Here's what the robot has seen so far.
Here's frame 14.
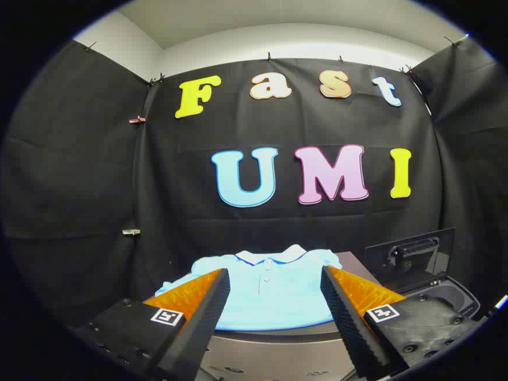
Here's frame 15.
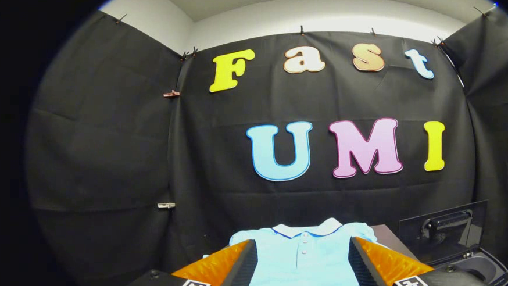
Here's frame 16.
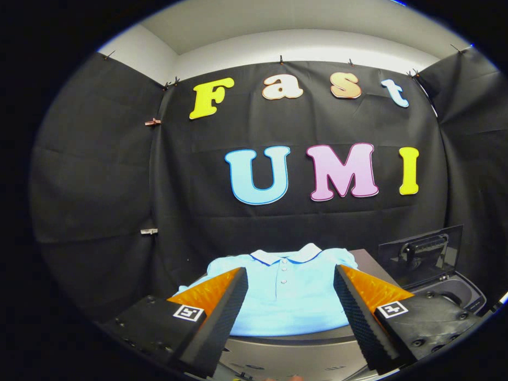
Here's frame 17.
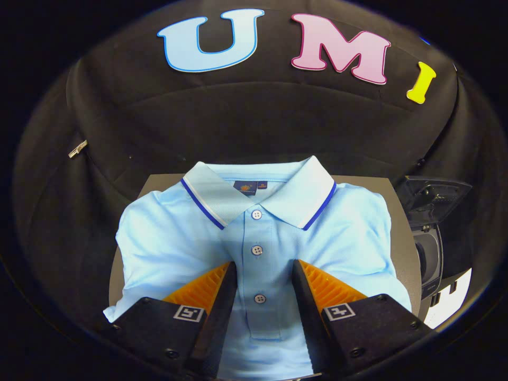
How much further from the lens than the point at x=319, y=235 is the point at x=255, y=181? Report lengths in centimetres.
6.8
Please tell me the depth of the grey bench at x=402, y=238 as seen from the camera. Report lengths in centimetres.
14.8
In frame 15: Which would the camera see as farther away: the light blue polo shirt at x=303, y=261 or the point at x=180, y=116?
point at x=180, y=116
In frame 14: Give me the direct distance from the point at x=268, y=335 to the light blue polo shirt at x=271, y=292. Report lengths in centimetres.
9.6
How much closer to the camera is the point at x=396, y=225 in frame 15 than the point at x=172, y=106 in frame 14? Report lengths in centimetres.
24.7
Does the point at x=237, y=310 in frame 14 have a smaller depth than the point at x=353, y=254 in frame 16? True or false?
True
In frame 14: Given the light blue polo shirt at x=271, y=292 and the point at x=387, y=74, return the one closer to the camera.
light blue polo shirt at x=271, y=292
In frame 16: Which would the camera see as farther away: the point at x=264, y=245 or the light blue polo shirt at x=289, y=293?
point at x=264, y=245
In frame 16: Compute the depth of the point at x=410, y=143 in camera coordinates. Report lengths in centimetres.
71.5
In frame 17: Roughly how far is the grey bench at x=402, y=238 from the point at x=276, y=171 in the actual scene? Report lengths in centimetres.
19.2
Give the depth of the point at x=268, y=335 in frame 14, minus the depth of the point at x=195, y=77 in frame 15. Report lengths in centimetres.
-96.5
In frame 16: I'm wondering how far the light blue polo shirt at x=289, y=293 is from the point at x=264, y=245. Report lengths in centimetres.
67.9
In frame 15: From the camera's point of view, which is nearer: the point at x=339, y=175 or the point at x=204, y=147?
point at x=339, y=175
